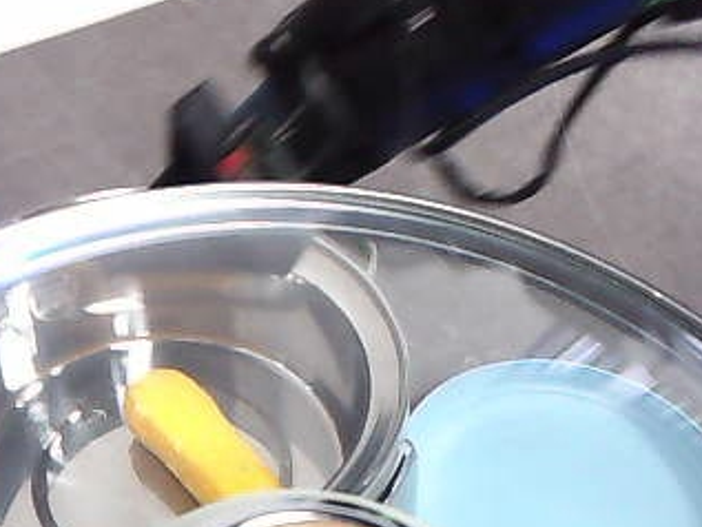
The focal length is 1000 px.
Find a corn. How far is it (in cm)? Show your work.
Pixel: (178, 419)
Opposite edges: (170, 467), (223, 417)
Size in the image = √((223 − 170)² + (467 − 417)²) = 73 px
Actual size ≈ 3.7 cm
Distance = focal length × actual size ÷ size in the image = 1000 × 3.7 ÷ 73 = 50.7 cm
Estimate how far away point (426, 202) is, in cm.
24.8
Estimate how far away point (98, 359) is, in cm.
52.6
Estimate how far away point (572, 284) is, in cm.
23.8
